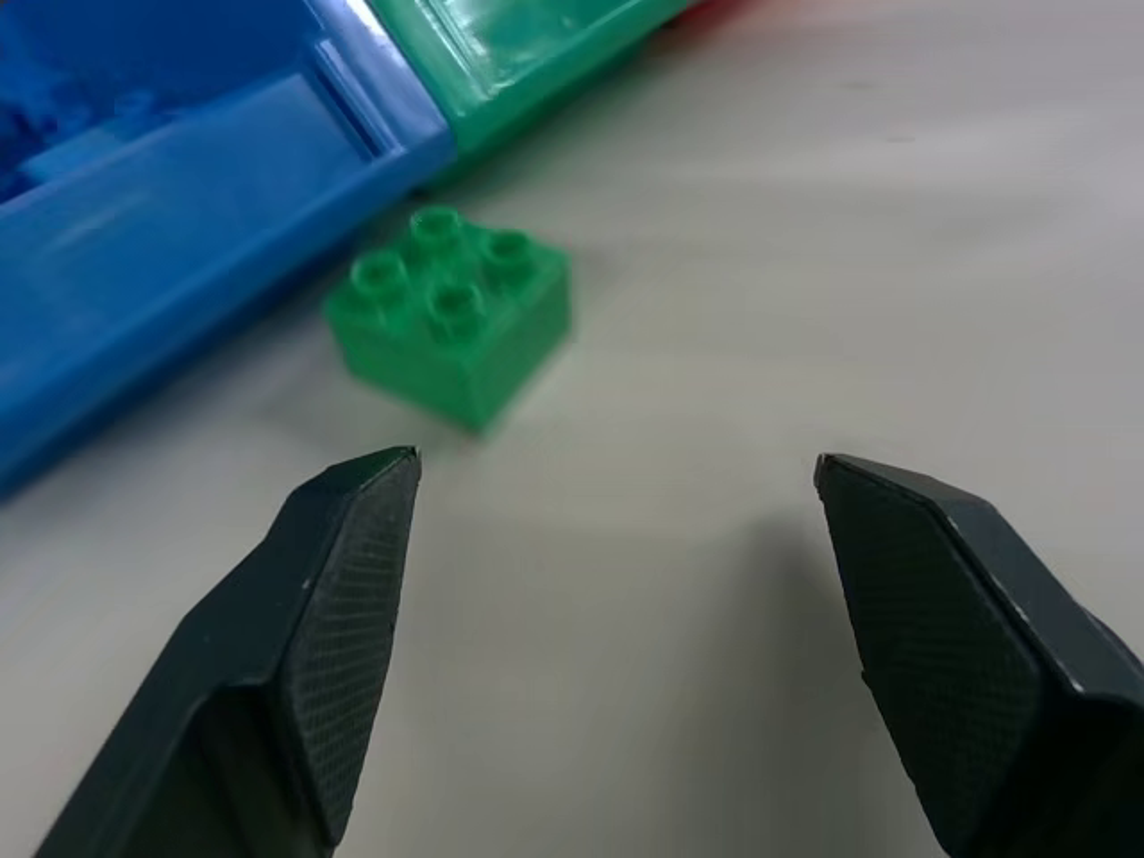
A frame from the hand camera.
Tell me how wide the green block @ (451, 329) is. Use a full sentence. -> The breadth of the green block @ (451, 329) is about 1.6 in.
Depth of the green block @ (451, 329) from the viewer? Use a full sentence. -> The depth at the green block @ (451, 329) is 4.7 in.
